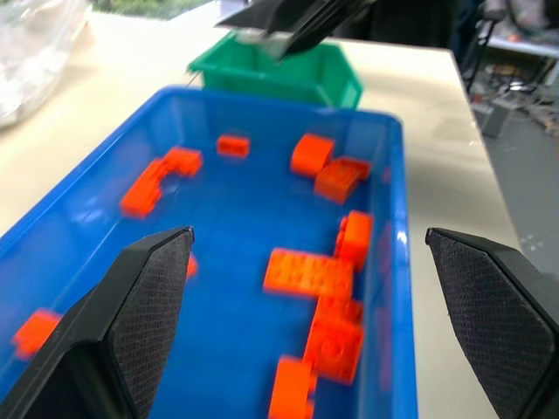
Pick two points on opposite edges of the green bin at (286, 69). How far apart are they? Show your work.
Physical size ≈ 17.6 cm
Edge pixels: (196, 58), (357, 78)
Size in pixels = √((357 - 196)² + (78 - 58)²) = 162 px
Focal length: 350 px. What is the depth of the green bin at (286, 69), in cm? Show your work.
Distance from the camera = focal length × physical size / size in pixels = 350 × 17.6 / 162 = 38.0 cm
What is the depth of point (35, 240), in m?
0.212
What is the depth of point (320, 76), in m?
0.426
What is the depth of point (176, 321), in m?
0.086
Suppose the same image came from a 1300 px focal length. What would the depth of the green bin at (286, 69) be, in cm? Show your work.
Distance from the camera = focal length × physical size / size in pixels = 1300 × 17.6 / 162 = 141.2 cm
